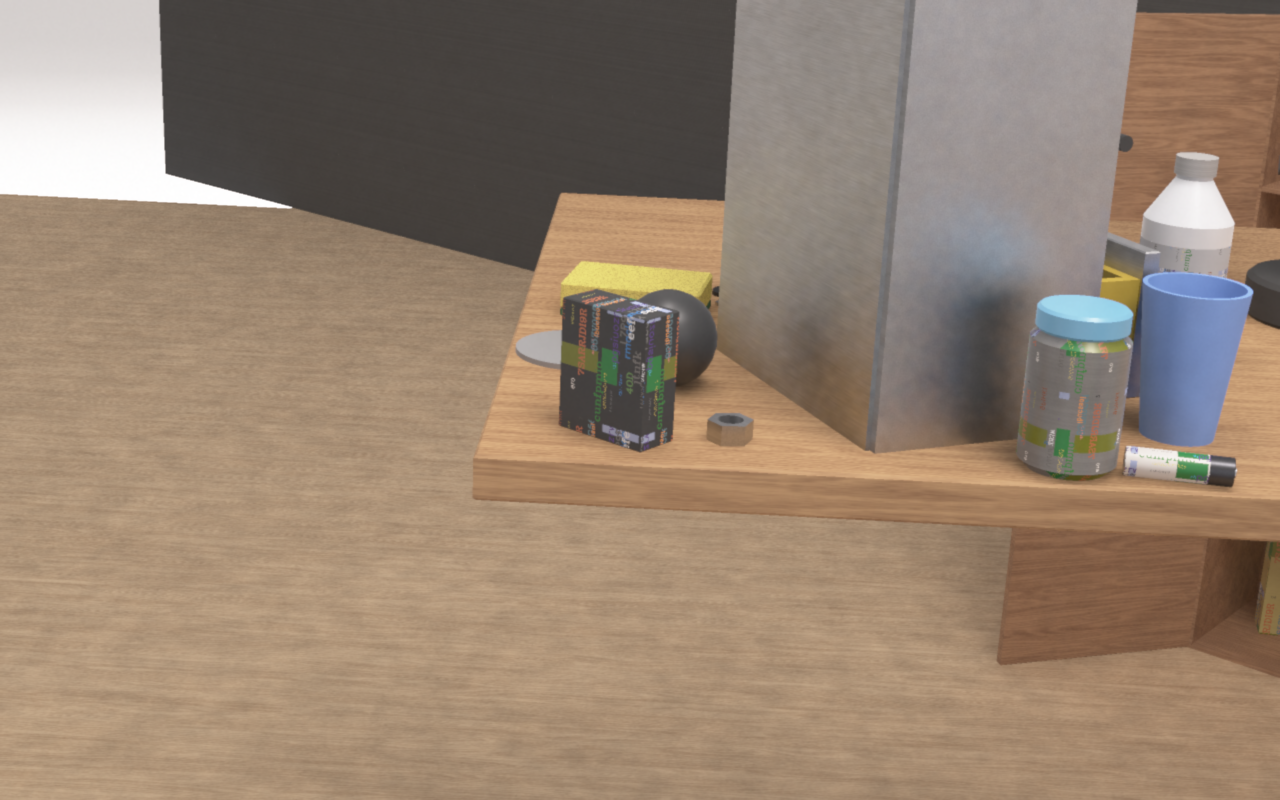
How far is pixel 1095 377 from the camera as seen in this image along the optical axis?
3.578 ft

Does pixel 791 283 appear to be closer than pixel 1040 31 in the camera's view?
No

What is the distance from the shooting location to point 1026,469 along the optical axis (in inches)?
44.60

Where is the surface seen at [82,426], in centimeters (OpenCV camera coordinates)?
(-116.9, 5.6, 385.4)

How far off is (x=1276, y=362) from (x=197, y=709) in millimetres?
1816

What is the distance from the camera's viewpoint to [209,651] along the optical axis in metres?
2.896

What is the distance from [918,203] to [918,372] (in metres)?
0.108

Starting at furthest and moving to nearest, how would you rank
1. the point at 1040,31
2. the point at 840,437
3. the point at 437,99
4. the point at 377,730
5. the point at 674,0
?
the point at 437,99 → the point at 674,0 → the point at 377,730 → the point at 840,437 → the point at 1040,31

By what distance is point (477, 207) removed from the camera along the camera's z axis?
210.42 inches

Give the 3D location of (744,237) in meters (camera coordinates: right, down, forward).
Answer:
(0.073, -0.114, 1.289)

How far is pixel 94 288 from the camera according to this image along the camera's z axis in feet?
15.991

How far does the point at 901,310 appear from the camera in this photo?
3.681ft

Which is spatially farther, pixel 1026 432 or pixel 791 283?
pixel 791 283

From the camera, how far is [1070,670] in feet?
9.744

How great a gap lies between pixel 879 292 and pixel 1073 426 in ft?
0.463

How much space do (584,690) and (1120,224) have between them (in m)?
1.310

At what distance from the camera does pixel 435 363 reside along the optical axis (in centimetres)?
438.2
